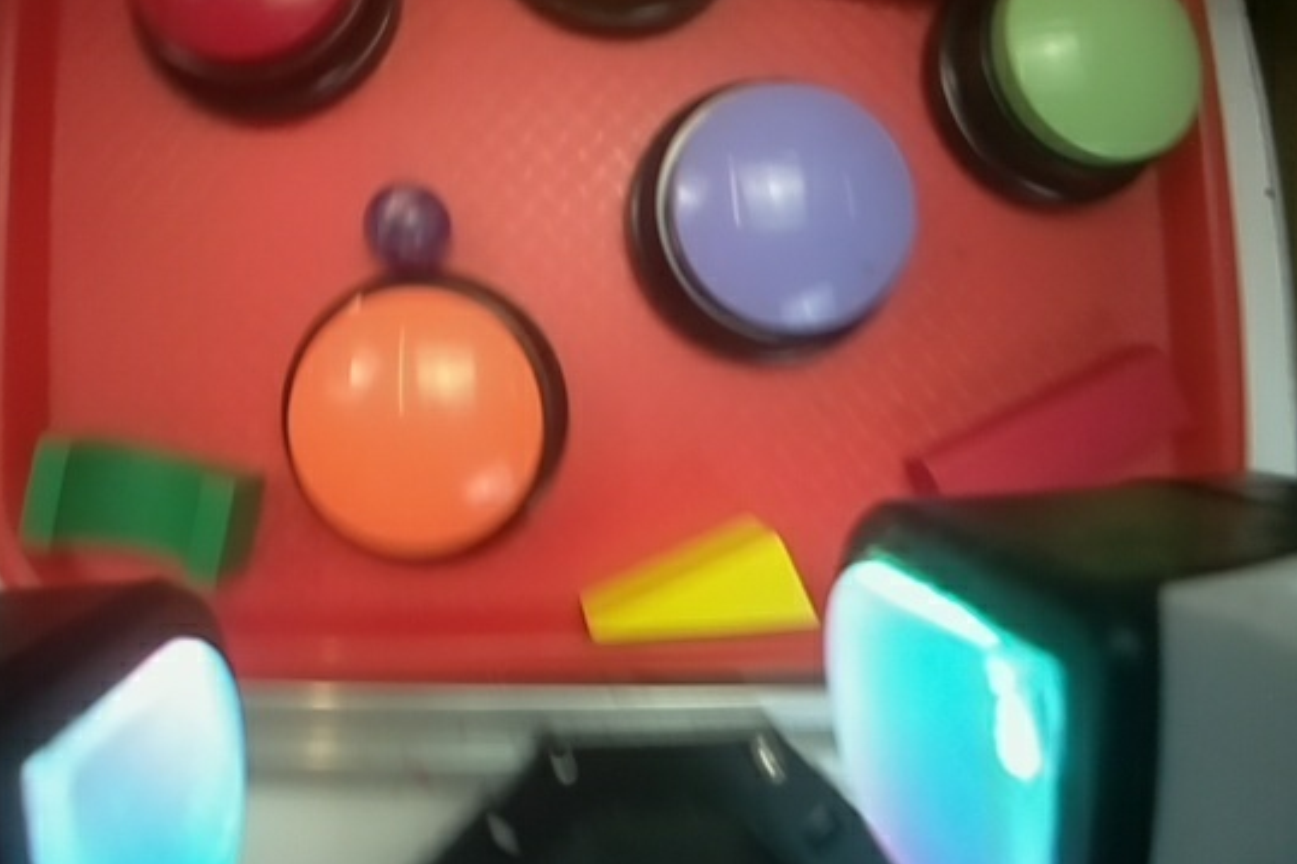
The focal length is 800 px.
Of the purple button located at (783,208) and the purple ball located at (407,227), the narrower object in reality is the purple ball.
From the purple ball located at (407,227), the spot where the purple button located at (783,208) is lies, in the camera's frame, 11 cm to the right, 0 cm up and 1 cm back.
From the camera's view, relative to the purple button located at (783,208), the orange button located at (415,417) is on the left.
